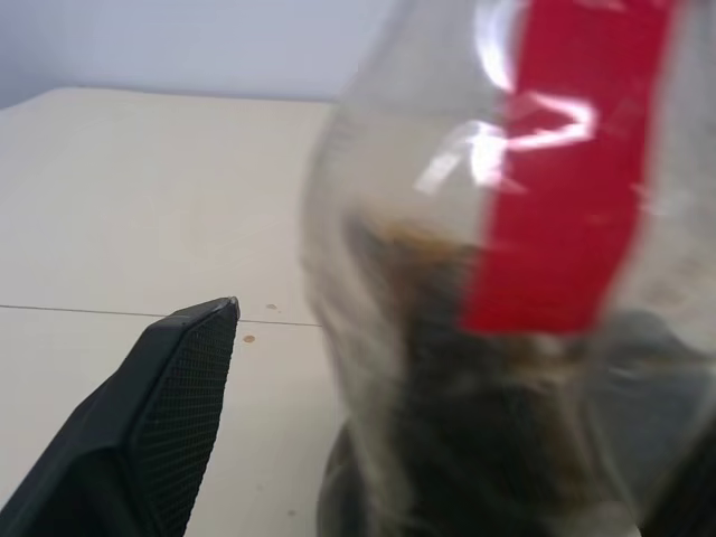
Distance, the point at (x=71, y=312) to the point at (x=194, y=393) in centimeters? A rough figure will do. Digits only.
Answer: 20
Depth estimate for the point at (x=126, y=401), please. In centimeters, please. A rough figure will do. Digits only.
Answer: 6
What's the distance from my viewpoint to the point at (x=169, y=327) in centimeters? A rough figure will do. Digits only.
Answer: 8
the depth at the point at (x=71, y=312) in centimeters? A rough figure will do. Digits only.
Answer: 23
